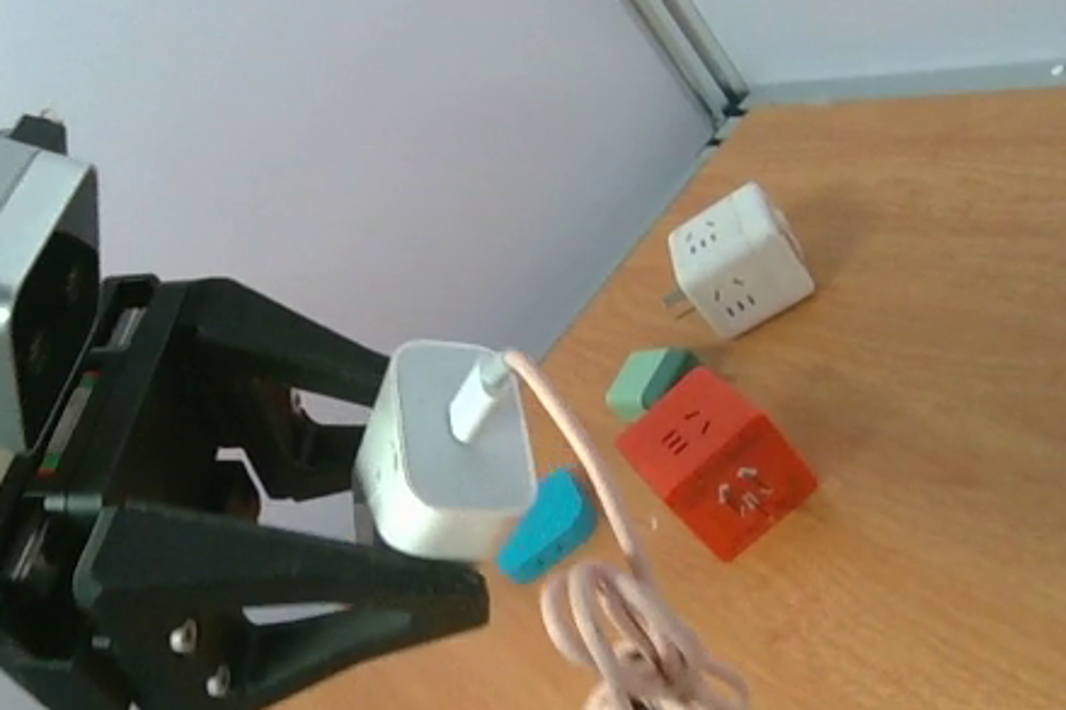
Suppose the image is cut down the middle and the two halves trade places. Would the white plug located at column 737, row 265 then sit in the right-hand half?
No

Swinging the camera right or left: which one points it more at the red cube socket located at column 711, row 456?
Right

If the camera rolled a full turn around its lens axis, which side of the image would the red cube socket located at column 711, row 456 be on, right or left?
Right

